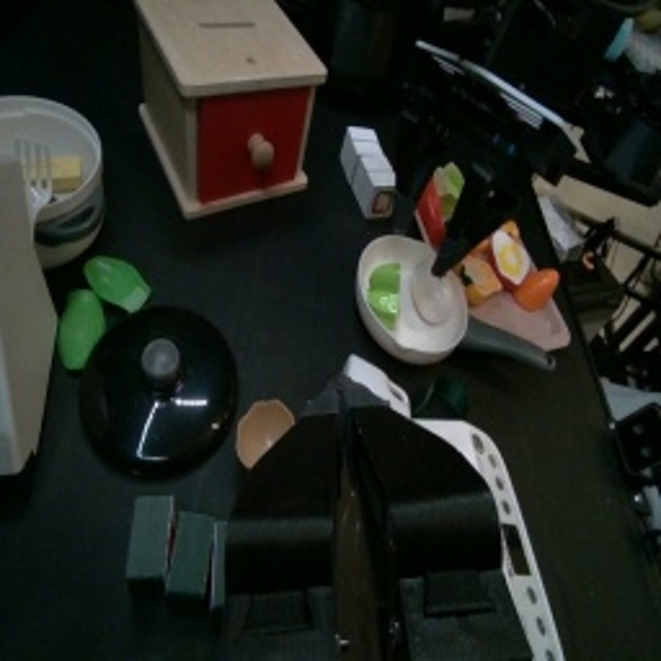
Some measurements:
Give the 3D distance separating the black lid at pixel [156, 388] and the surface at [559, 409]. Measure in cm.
37.8
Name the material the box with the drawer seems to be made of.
Mostly wood
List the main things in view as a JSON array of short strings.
["box with a red drawer", "black lid with a grey knob", "small pan with a grey handle", "white pot", "fork", "green toy pieces", "dark green blocks", "white blocks", "toy food pieces", "black gripper"]
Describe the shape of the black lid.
The black lid is round, with a small knob in the middle.
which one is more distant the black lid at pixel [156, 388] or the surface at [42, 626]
black lid at pixel [156, 388]
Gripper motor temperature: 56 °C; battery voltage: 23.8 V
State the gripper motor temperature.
56 °C
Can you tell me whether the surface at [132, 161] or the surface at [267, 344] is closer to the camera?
surface at [267, 344]
